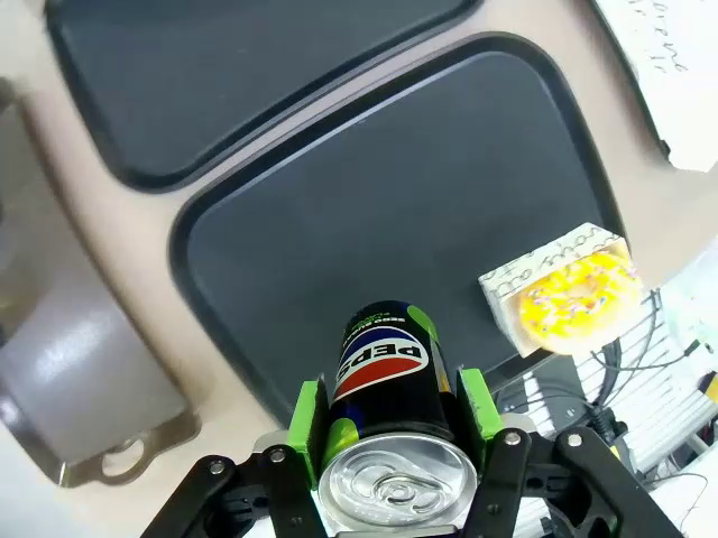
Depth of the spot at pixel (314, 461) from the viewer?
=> 11.0 centimetres.
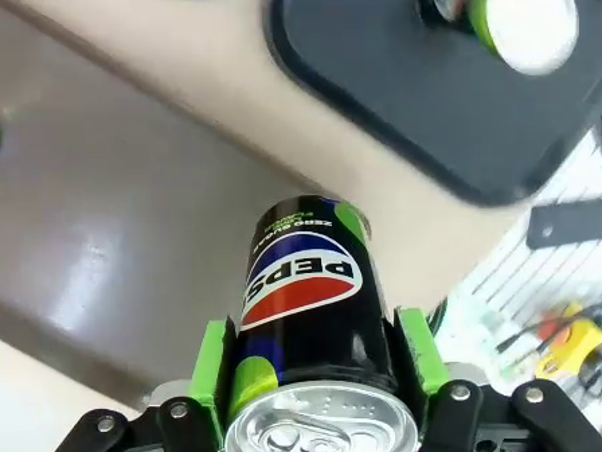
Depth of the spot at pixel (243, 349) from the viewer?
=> 13.1 centimetres.
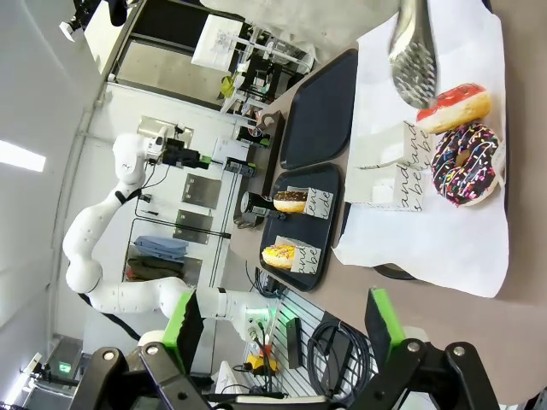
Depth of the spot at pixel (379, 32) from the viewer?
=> 48.4 centimetres.
